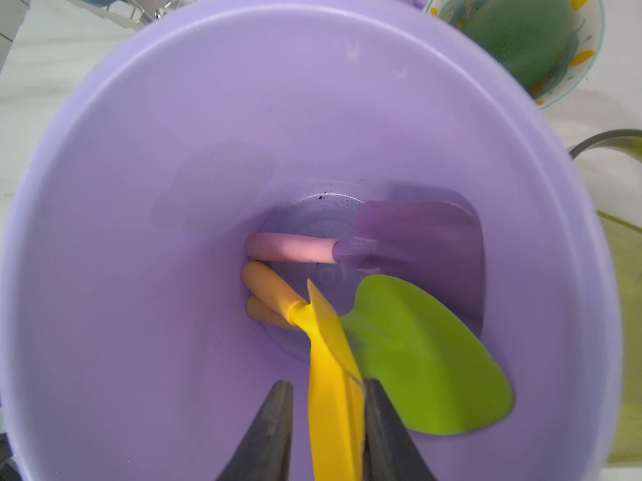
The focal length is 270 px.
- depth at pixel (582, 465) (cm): 6.8
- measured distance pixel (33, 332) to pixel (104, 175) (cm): 6.6
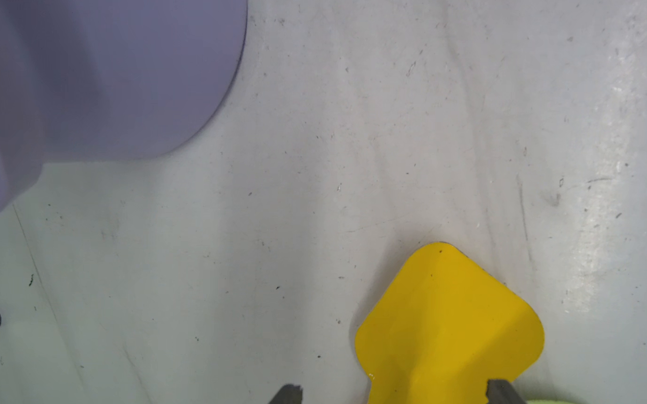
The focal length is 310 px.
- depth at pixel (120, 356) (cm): 22.8
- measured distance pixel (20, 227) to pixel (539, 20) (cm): 33.2
